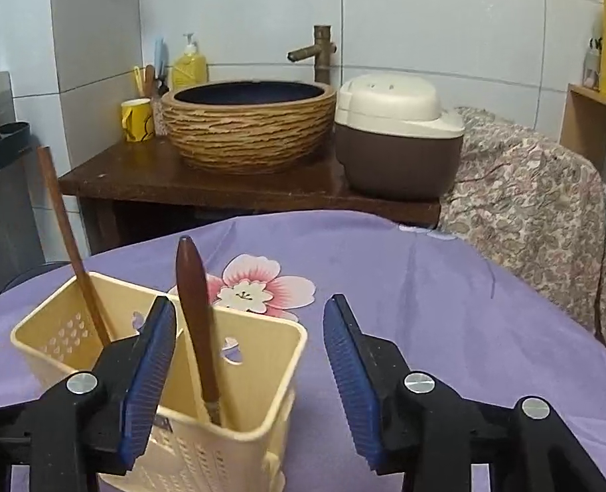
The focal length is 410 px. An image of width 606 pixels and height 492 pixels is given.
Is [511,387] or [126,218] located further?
[126,218]

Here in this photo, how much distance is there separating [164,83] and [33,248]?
584 millimetres

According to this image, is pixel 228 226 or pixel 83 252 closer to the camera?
pixel 228 226

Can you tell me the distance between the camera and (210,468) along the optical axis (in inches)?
6.63

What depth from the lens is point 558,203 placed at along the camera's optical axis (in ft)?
2.16

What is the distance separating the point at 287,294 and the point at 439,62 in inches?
33.42

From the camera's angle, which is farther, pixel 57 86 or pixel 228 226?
pixel 57 86

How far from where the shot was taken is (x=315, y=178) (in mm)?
766

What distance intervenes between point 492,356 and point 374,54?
0.87 meters

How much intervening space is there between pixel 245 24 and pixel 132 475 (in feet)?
3.50

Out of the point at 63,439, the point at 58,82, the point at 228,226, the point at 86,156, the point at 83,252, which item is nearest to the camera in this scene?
the point at 63,439

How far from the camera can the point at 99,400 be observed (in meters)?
0.07

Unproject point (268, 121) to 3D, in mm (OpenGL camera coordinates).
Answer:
(-59, 220, -701)

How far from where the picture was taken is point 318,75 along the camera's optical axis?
3.167 feet

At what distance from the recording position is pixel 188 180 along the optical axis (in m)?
0.76

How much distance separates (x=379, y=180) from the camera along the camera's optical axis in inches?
26.43

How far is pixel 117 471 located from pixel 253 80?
1021 millimetres

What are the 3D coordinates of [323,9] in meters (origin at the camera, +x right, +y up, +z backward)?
(0.070, 0.613, -0.943)

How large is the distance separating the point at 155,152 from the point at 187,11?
440 mm

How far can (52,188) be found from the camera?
20.0 centimetres

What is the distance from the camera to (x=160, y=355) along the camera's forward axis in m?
0.10

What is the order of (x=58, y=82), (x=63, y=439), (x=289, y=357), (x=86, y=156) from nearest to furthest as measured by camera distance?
1. (x=63, y=439)
2. (x=289, y=357)
3. (x=58, y=82)
4. (x=86, y=156)

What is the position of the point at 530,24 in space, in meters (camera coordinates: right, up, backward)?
(0.657, 0.578, -0.883)
